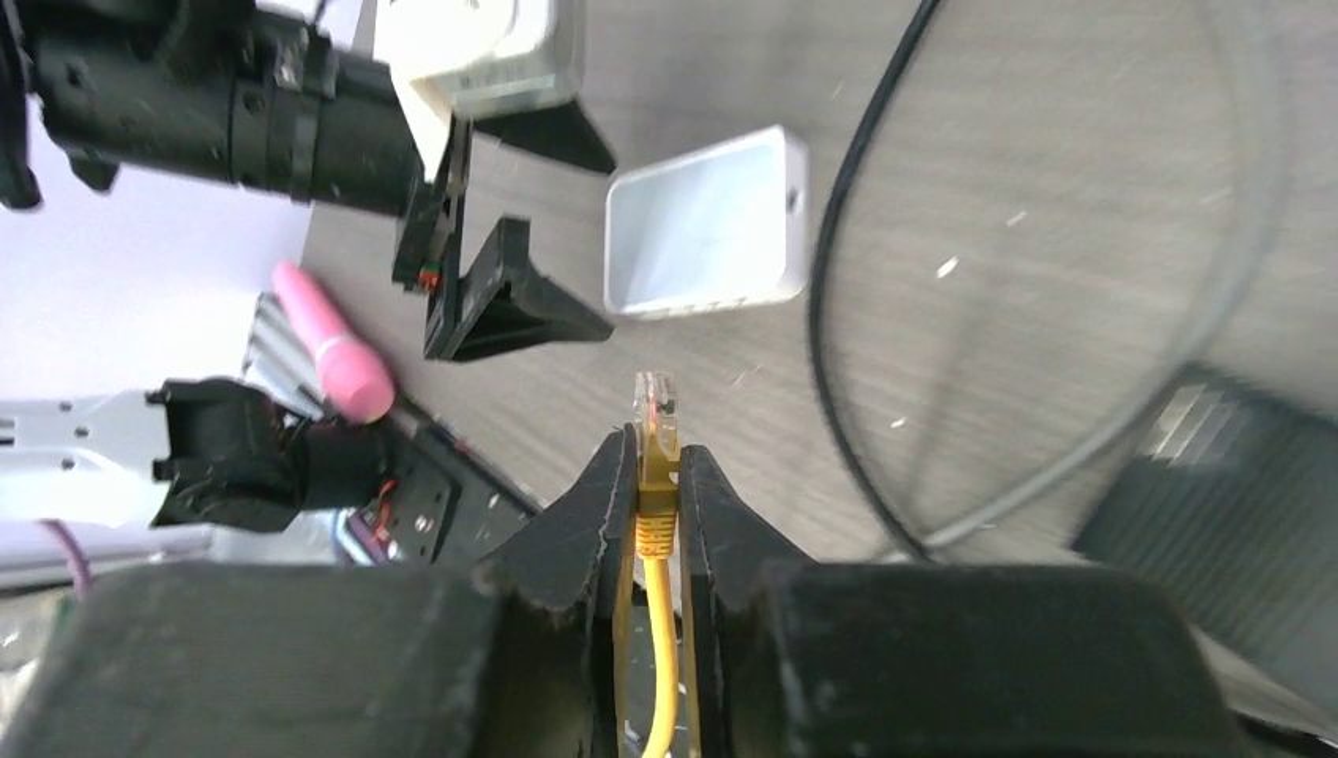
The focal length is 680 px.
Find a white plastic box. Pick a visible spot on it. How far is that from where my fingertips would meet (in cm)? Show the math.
Where the fingertips would meet: pixel (658, 459), depth ≈ 14.9 cm
White plastic box: pixel (709, 251), depth ≈ 31.1 cm
Ahead = object depth - fingertip depth = 31.1 - 14.9 = 16.2 cm
Right of the fingertips ≈ 1.9 cm
Down from the fingertips ≈ -7.6 cm
Straight-line distance = √(ahead² + right² + down²) = √(16.2² + 1.9² + (-7.6)²) = 18.0 cm
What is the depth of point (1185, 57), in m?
0.222
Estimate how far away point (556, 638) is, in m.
0.052
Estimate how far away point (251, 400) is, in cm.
42.7
